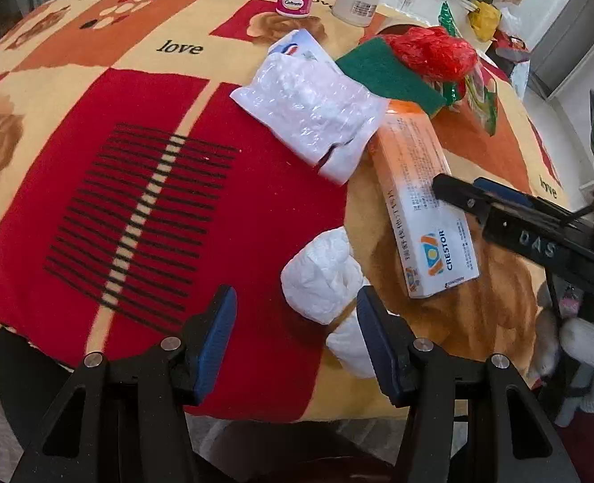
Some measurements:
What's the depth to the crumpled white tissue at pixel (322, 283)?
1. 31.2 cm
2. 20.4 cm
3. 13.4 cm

3.

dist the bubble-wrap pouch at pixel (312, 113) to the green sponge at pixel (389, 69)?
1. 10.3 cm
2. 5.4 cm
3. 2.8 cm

1.

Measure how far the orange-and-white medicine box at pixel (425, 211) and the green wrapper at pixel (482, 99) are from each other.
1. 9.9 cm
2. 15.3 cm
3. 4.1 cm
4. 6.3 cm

2.

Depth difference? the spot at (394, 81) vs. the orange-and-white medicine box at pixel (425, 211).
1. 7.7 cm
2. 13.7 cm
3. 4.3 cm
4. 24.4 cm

3.

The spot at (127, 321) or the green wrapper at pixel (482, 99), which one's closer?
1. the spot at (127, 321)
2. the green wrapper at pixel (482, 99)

1.

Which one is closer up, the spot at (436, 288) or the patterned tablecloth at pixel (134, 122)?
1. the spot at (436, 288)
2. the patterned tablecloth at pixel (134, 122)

1.

